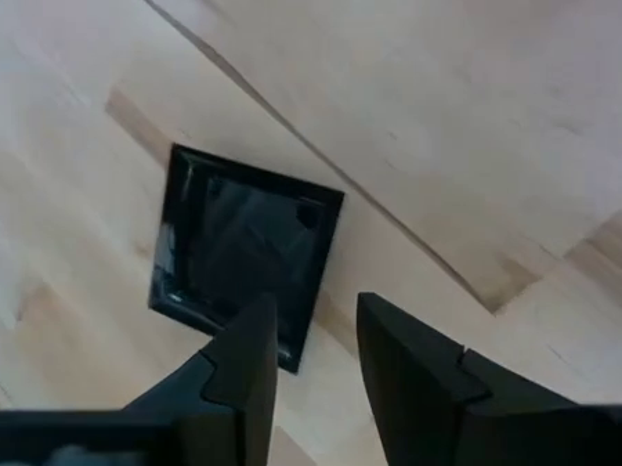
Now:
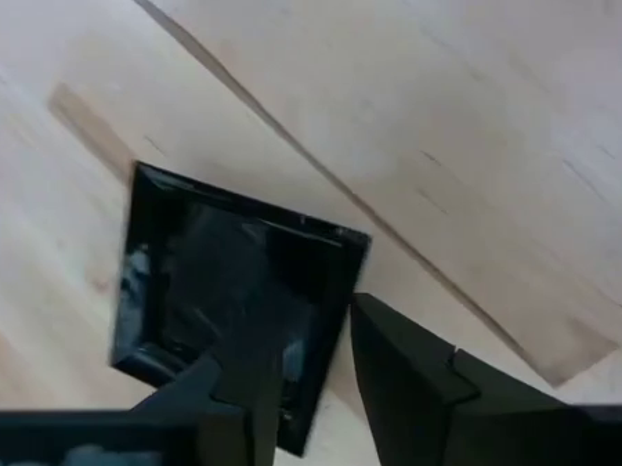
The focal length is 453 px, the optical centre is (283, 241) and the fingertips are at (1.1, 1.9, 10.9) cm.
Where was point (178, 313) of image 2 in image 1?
[203, 267]
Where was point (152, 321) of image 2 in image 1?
[181, 276]
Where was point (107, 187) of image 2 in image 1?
[148, 170]
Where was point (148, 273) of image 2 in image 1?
[179, 235]
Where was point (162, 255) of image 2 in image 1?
[191, 220]
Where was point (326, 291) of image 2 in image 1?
[314, 241]
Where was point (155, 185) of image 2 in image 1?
[188, 163]
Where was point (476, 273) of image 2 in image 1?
[426, 220]
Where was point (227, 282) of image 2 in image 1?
[240, 239]
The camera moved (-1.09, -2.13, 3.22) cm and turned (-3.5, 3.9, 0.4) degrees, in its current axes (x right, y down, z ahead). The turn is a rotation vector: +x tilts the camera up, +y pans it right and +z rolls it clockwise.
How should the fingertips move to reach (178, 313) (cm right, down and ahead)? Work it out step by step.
Match in image 1: (203, 267)
Lens distortion: small
With the camera's turn undone = (203, 267) rotated by (3.5, -3.9, -0.4) degrees = (171, 240)
Disparity in y = 240 - 313 = -73 px
Pixels from centre = 240 - 241 = -1 px
Depth = (focal length × move down - pixels from centre × move ahead) / disparity = (453 × (-2.13) - (-1) × 3.22) / (-73) = (-964.89 - (-3.22)) / (-73) = -961.67 / (-73) = 13.2 cm
Right of the camera = (x - centre x) × depth / focal length = (178 - 283) × 13.2 / 453 = -3.1 cm
Down from the camera = (y - centre y) × depth / focal length = (313 - 241) × 13.2 / 453 = 2.1 cm
Offset = (right, down, depth) - fingertips = (-3.1, 2.1, 13.2) - (1.1, 1.9, 10.9) = (-4.2, 0.2, 2.3) cm
Between the fingers? no
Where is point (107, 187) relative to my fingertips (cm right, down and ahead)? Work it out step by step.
Match in image 1: (148, 170)
Lens distortion: small
With the camera's turn undone = (148, 170) rotated by (3.5, -3.9, -0.4) degrees = (111, 140)
Disparity in y = 140 - 187 = -47 px
Pixels from centre = 140 - 241 = -101 px
Depth = (focal length × move down - pixels from centre × move ahead) / disparity = (453 × (-2.13) - (-101) × 3.22) / (-47) = (-964.89 - (-325.22)) / (-47) = -639.67 / (-47) = 13.6 cm
Right of the camera = (x - centre x) × depth / focal length = (107 - 283) × 13.6 / 453 = -5.3 cm
Down from the camera = (y - centre y) × depth / focal length = (187 - 241) × 13.6 / 453 = -1.6 cm
Offset = (right, down, depth) - fingertips = (-5.3, -1.6, 13.6) - (1.1, 1.9, 10.9) = (-6.4, -3.5, 2.7) cm
Between the fingers? no
